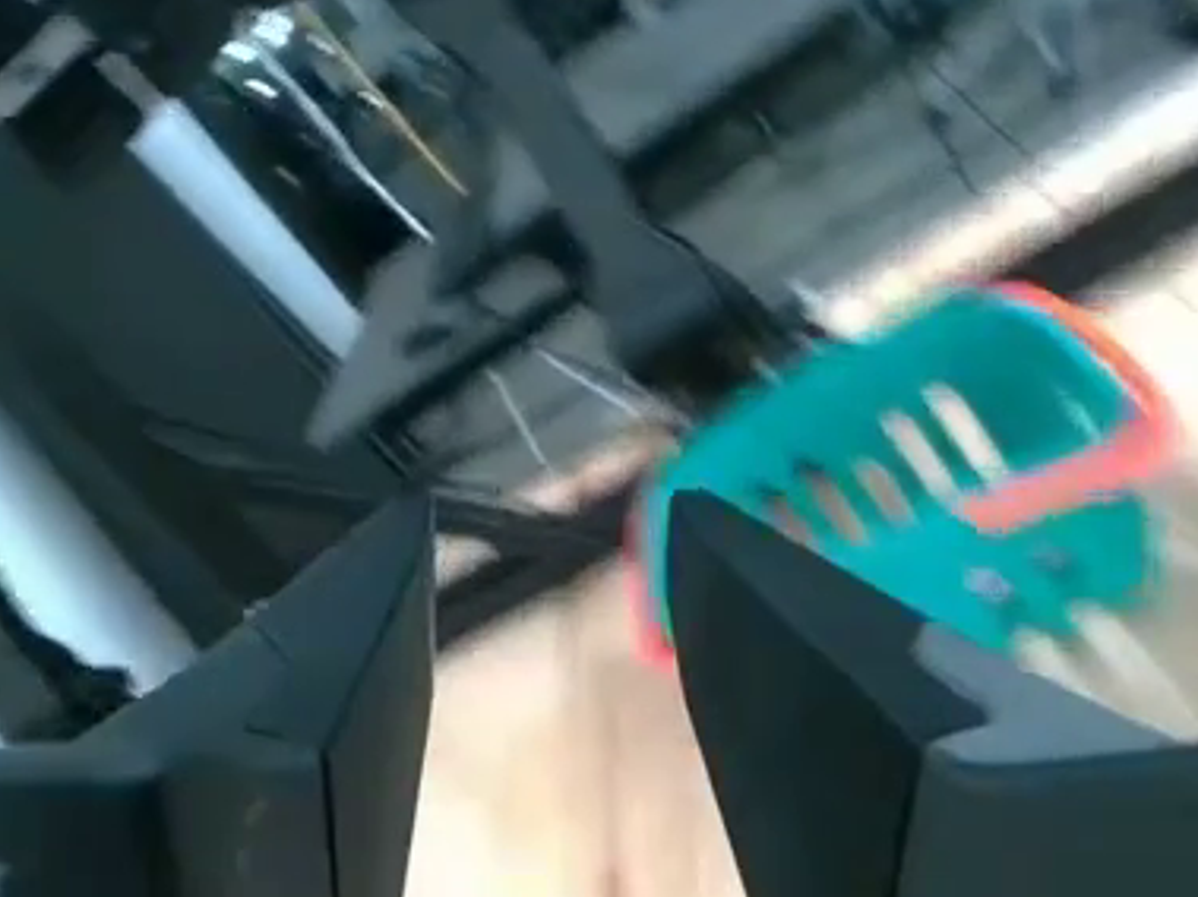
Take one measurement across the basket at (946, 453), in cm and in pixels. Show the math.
True size ≈ 24.4 cm
Opposite edges: (657, 473), (1166, 464)
Apparent size = sqrt((1166 - 657)^2 + (473 - 464)^2) = 509 px
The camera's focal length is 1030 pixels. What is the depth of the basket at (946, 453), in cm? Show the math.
Distance from the camera = focal length * true size / apparent size = 1030 * 24.4 / 509 = 49.4 cm
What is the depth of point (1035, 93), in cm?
283.1
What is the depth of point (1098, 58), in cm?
276.5
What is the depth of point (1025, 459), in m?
0.53
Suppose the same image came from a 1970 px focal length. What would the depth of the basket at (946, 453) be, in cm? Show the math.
Distance from the camera = focal length * true size / apparent size = 1970 * 24.4 / 509 = 94.4 cm
